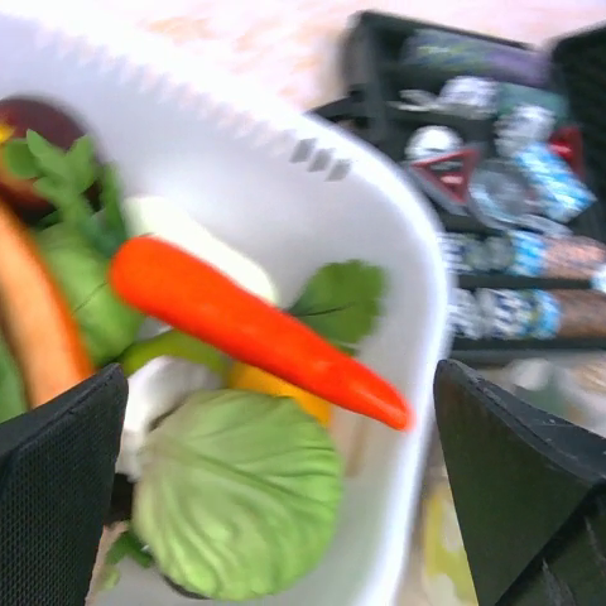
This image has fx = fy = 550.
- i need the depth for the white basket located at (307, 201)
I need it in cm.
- approximately 33.8 cm
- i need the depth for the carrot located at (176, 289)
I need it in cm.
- approximately 28.1 cm
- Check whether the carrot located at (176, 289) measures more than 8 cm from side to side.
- no
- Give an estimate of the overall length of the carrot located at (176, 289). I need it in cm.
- approximately 16.9 cm
